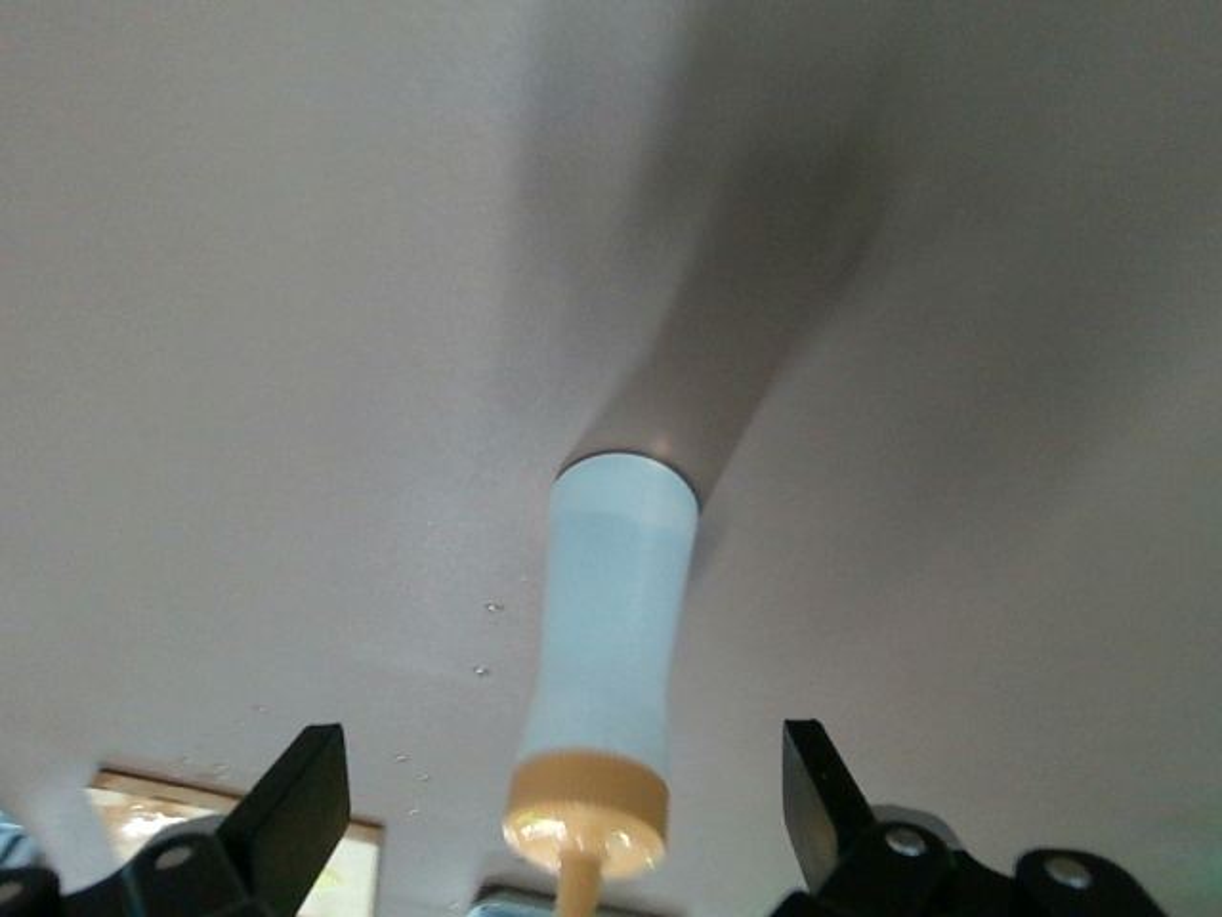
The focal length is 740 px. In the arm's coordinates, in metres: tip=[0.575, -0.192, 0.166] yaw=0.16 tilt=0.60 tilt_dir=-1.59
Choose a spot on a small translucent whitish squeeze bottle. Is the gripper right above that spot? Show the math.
Small translucent whitish squeeze bottle: pixel (587, 791)
Where the gripper would land: (637, 330)
Gap right in the picture: about 0.000 m
Gap up in the picture: about -0.073 m
Picture right, in the arm's axes = (cos(yaw), sin(yaw)) = (cos(0.16), sin(0.16)) = (0.987, 0.159)
Picture up, in the arm's axes = (-sin(yaw), cos(yaw)) = (-0.159, 0.987)
Move = gap right * picture right + gap up * picture up = 0.000 * (0.987, 0.159) + (-0.073) * (-0.159, 0.987) = (0.012, -0.072) m
Target = tip + move = (0.575, -0.192) + (0.012, -0.072) = (0.587, -0.264) m
Distance to move = sqrt(0.012^2 + (-0.072)^2) = 0.073 m
Lined up (within 0.02 m)? 0.073 >= 0.02, so no
